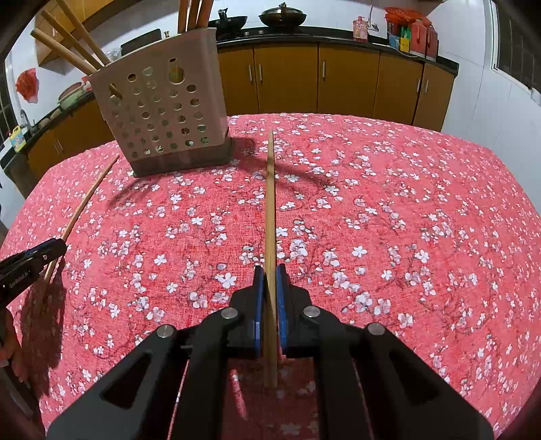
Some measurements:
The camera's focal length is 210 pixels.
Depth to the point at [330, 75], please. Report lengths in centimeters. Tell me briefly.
Maybe 101.7 centimetres.
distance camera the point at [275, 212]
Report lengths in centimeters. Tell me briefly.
Roughly 16.5 centimetres from the viewpoint.
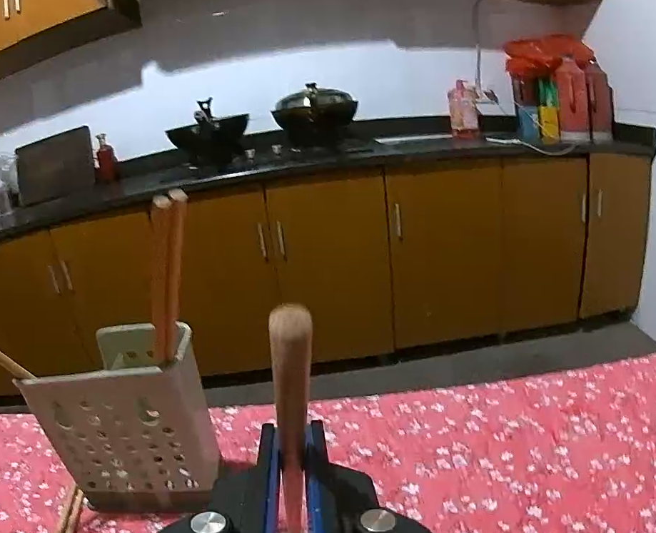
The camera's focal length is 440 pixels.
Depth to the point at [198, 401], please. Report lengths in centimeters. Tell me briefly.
Maybe 29.7 centimetres.
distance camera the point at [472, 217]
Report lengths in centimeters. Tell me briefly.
Roughly 143.5 centimetres from the viewpoint.
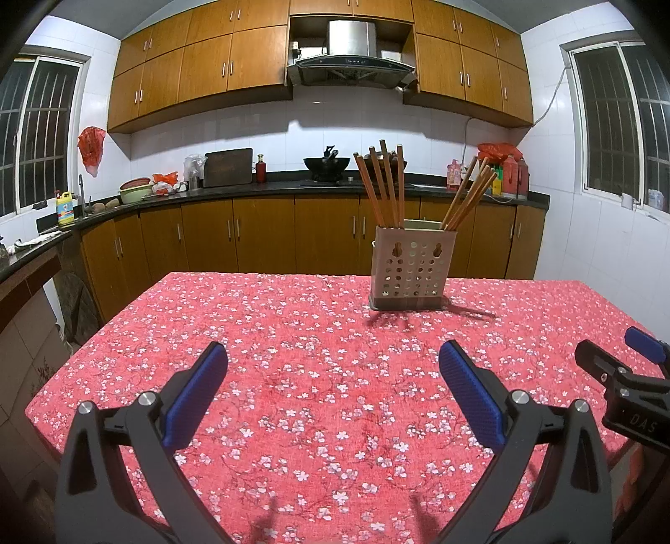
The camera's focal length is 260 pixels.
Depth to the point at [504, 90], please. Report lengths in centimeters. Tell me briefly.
Maybe 131.6 centimetres.
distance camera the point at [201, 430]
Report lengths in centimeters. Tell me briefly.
Roughly 19.3 centimetres from the viewpoint.
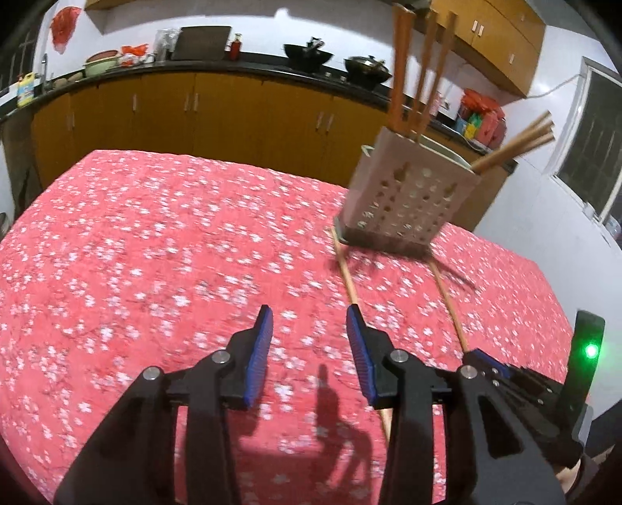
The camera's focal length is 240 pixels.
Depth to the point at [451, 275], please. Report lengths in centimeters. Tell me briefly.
Maybe 30.4 centimetres.
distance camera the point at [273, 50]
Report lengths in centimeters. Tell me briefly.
Roughly 122.0 centimetres from the viewpoint.
